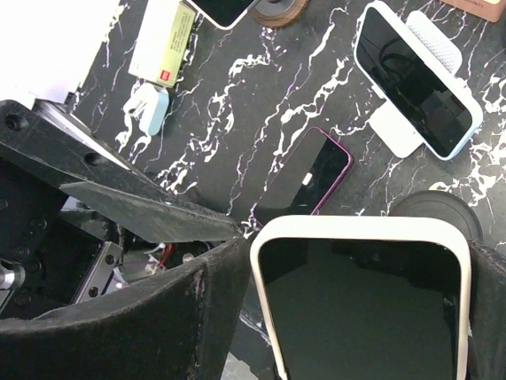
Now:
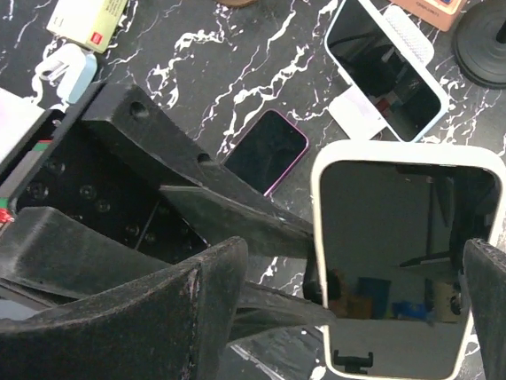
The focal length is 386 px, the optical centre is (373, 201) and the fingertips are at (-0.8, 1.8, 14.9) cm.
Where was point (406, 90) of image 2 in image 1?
[435, 103]
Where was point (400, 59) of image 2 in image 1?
[424, 71]
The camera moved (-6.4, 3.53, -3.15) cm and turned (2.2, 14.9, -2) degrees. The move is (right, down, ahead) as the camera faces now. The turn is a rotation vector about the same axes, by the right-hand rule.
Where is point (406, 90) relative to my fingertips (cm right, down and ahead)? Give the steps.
In image 1: (435, 103)
Lens distortion: small
With the camera's turn undone = (435, 103) rotated by (-2.2, -14.9, 2) degrees = (337, 120)
Disparity in x = 337 - 406 = -69 px
Pixels from centre = 337 - 373 = -36 px
Depth = (focal length · move right - pixels from centre · move ahead) / disparity = (386 · (-6.4) - (-36) · (-3.15)) / (-69) = (-2470.4 - 113.4) / (-69) = -2583.8 / (-69) = 37.4 cm
Right of the camera = (x - centre x) · depth / focal length = (406 - 373) · 37.4 / 386 = 3.2 cm
Down from the camera = (y - centre y) · depth / focal length = (90 - 201) · 37.4 / 386 = -10.8 cm
From the fingertips = (right, down, depth) - fingertips = (3.2, -10.8, 37.4) - (-0.8, 1.8, 14.9) = (4.0, -12.6, 22.5) cm
Between the fingers? no
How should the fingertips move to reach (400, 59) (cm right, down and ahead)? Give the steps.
In image 1: (424, 71)
Lens distortion: small
With the camera's turn undone = (424, 71) rotated by (-2.2, -14.9, 2) degrees = (327, 88)
Disparity in x = 327 - 400 = -73 px
Pixels from centre = 327 - 373 = -46 px
Depth = (focal length · move right - pixels from centre · move ahead) / disparity = (386 · (-6.4) - (-46) · (-3.15)) / (-73) = (-2470.4 - 144.9) / (-73) = -2615.3 / (-73) = 35.8 cm
Right of the camera = (x - centre x) · depth / focal length = (400 - 373) · 35.8 / 386 = 2.5 cm
Down from the camera = (y - centre y) · depth / focal length = (59 - 201) · 35.8 / 386 = -13.2 cm
From the fingertips = (right, down, depth) - fingertips = (2.5, -13.2, 35.8) - (-0.8, 1.8, 14.9) = (3.3, -15.0, 20.9) cm
Between the fingers? no
